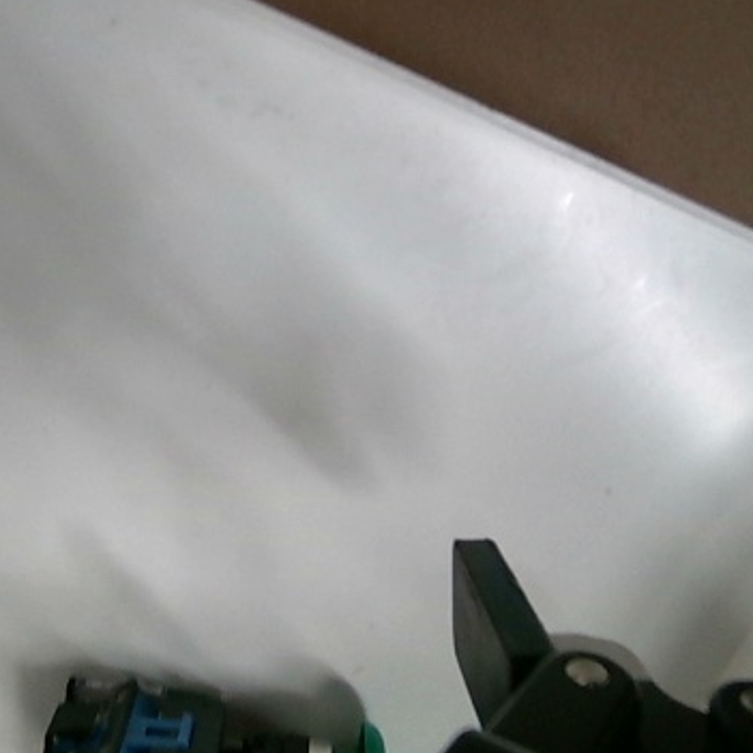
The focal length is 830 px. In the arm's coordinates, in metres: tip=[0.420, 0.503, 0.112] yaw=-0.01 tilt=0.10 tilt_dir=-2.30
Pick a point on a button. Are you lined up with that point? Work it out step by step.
Button: pixel (149, 736)
Spot straight below the gripper: (232, 489)
Offset right in the picture: about -0.018 m
Offset up in the picture: about -0.052 m
Picture right, in the arm's axes = (cos(yaw), sin(yaw)) = (cos(-0.01), sin(-0.01)) = (1.000, -0.010)
Picture up, in the arm's axes = (-sin(yaw), cos(yaw)) = (0.010, 1.000)
Move = offset right * picture right + offset up * picture up = -0.018 * (1.000, -0.010) + (-0.052) * (0.010, 1.000) = (-0.019, -0.052) m
Goal = tip + move = (0.420, 0.503) + (-0.019, -0.052) = (0.401, 0.451) m
Distance to move = sqrt((-0.019)^2 + (-0.052)^2) = 0.055 m
Lined up (within 0.02 m)? 0.055 >= 0.02, so no
